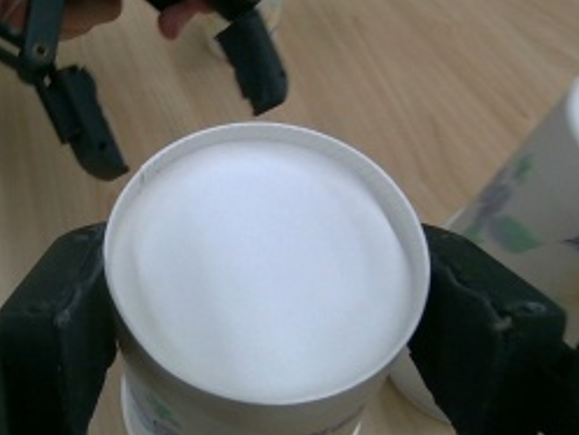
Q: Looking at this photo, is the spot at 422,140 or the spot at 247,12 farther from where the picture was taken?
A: the spot at 422,140
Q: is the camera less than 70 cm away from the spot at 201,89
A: yes
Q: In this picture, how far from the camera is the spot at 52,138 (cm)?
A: 34.7 cm
